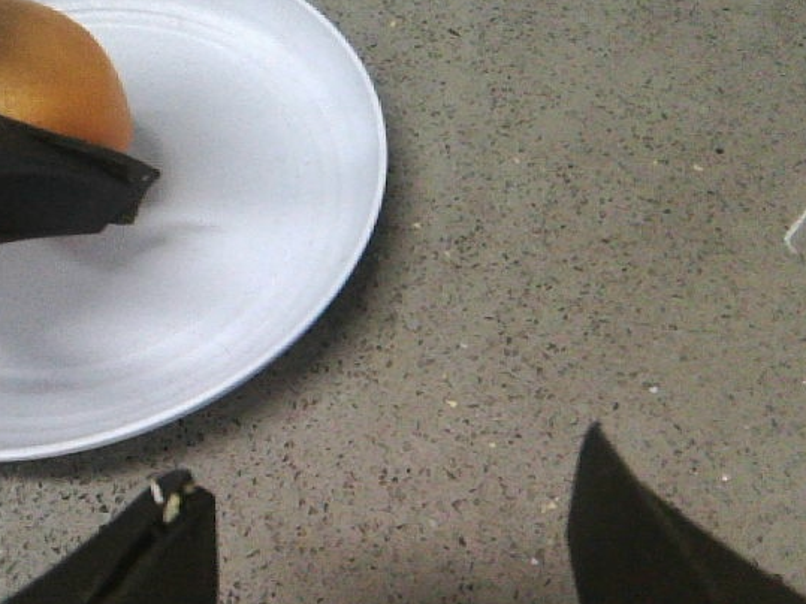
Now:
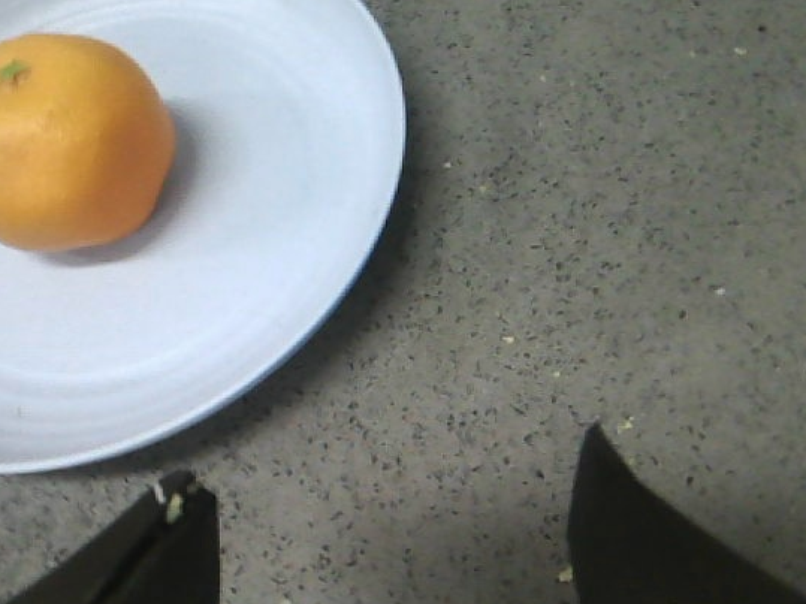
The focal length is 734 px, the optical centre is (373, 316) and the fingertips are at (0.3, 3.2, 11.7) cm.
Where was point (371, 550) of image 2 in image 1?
[283, 594]
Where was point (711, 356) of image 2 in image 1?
[637, 451]
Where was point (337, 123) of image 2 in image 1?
[317, 163]
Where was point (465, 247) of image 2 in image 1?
[423, 307]
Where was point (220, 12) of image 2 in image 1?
[216, 38]
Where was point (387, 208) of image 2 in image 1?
[357, 254]
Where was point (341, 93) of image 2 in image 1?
[325, 136]
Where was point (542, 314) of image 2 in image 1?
[486, 384]
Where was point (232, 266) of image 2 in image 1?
[188, 285]
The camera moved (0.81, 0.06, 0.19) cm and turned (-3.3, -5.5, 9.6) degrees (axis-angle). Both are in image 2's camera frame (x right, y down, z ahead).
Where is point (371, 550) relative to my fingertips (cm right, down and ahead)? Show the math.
Same point in image 1: (283, 594)
Lens distortion: small
Without the rotation = (283, 594) rotated by (3.3, 5.5, -9.6) degrees = (398, 551)
Shift in x = 398 - 371 = 27 px
Pixels from centre = 398 - 373 = 25 px
Depth = (focal length * move right - pixels from centre * move ahead) / shift = (734 * 0.81 - 25 * 0.19) / 27 = (594.54 - 4.75) / 27 = 589.79 / 27 = 21.8 cm
Right of the camera = (x - centre x) * depth / focal length = (371 - 373) * 21.8 / 734 = -0.1 cm
Down from the camera = (y - centre y) * depth / focal length = (550 - 316) * 21.8 / 734 = 6.9 cm
From the fingertips = (right, down, depth) - fingertips = (-0.1, 6.9, 21.8) - (0.3, 3.2, 11.7) = (-0.4, 3.7, 10.1) cm
Would the fingertips close on that exact spot? no
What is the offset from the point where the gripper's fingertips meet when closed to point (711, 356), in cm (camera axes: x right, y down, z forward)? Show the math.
Same point in image 1: (637, 451)
Lens distortion: small, but there's too little parallax to triangulate reliably
Estimated depth ≈ 22.8 cm
Right of the camera = (x - centre x) * depth / focal length = (711 - 373) * 22.8 / 734 = 10.5 cm
Down from the camera = (y - centre y) * depth / focal length = (356 - 316) * 22.8 / 734 = 1.2 cm
From the fingertips = (right, down, depth) - fingertips = (10.5, 1.2, 22.8) - (0.3, 3.2, 11.7) = (10.2, -2.0, 11.1) cm
Would the fingertips close on that exact spot? no
